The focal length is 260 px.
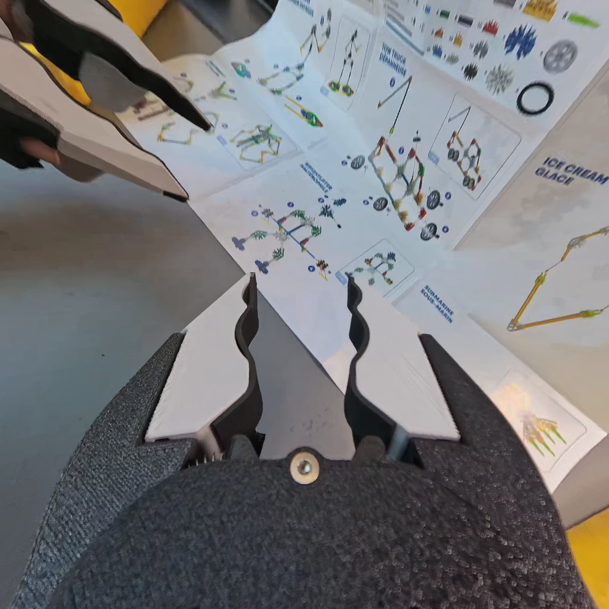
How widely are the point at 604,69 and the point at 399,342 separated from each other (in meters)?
0.179

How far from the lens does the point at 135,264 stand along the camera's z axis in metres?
0.207

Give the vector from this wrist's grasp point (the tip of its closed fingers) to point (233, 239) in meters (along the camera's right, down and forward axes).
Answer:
(-0.064, -0.045, 0.080)

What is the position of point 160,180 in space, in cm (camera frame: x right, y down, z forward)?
(-9.0, -7.7, 15.9)

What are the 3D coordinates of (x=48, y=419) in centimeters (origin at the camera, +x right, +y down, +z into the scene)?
(-16.2, 7.3, 16.1)

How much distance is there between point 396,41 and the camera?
0.219 meters

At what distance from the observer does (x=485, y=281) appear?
0.746 ft

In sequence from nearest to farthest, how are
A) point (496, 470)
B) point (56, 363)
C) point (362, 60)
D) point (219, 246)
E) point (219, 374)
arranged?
point (496, 470) < point (219, 374) < point (56, 363) < point (219, 246) < point (362, 60)

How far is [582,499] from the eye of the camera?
20.3 centimetres

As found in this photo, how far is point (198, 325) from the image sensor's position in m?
0.096

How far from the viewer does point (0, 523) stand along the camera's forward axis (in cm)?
14.1

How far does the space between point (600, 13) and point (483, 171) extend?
8.4 cm

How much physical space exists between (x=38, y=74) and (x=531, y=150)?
0.275 meters

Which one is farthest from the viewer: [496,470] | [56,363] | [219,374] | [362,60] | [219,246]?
[362,60]

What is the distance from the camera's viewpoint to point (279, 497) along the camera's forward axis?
0.047m

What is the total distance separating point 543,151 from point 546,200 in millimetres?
33

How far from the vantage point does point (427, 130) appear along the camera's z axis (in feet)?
0.740

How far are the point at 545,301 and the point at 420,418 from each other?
0.209 m

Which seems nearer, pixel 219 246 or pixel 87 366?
pixel 87 366

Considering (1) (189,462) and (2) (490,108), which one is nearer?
(1) (189,462)

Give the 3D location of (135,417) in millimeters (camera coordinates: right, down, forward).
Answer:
(-43, 29, 65)

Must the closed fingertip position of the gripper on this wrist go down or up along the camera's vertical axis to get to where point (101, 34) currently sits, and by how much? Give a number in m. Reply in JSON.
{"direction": "up", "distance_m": 0.135}

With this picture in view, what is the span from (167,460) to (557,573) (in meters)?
0.074

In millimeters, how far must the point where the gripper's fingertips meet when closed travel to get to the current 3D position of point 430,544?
125

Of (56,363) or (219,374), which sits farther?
(56,363)

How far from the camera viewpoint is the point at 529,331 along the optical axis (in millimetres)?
213

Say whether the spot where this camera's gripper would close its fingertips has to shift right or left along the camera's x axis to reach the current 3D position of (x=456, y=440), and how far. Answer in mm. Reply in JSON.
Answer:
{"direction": "right", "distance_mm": 36}
